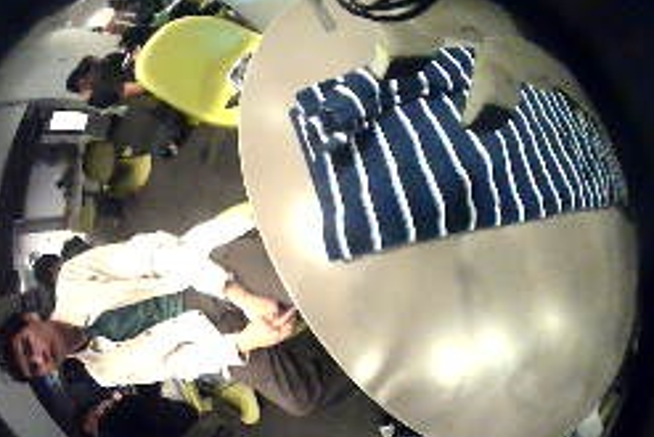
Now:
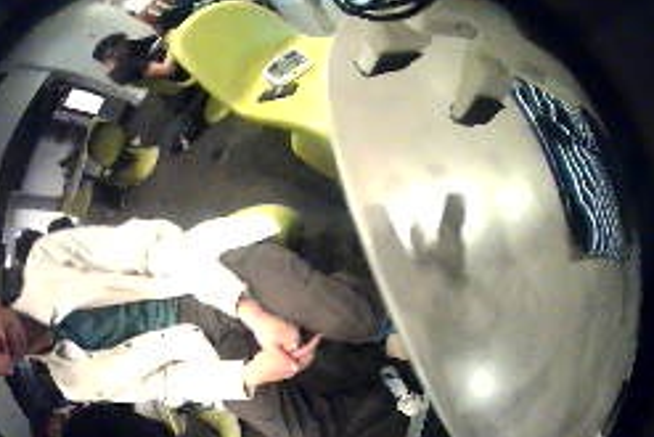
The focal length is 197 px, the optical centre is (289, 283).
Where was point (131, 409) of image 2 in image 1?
[157, 394]
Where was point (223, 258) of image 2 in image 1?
[212, 255]
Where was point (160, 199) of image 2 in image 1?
[159, 206]
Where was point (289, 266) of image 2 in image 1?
[263, 254]
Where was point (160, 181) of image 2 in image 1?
[156, 187]
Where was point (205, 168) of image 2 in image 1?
[196, 168]
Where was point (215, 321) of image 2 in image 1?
[214, 305]
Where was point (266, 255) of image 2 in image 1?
[244, 248]
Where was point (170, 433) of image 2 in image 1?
[193, 411]
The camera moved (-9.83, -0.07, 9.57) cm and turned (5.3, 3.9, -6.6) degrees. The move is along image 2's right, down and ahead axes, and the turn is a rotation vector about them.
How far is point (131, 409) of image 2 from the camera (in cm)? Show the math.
Same point in image 1: (157, 394)
Lens distortion: too large to triangulate
Depth: about 75.7 cm
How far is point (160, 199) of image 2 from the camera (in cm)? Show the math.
Same point in image 1: (159, 206)
Lens distortion: too large to triangulate
Depth: about 156.5 cm
